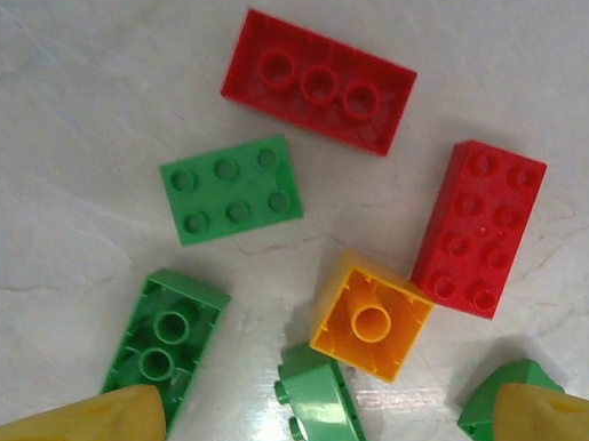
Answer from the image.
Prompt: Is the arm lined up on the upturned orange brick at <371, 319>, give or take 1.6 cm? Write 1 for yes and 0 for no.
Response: 0

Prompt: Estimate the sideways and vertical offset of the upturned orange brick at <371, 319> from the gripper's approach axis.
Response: 0.016 m to the right and 0.022 m down.

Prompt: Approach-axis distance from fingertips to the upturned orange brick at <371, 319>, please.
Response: 0.062 m.

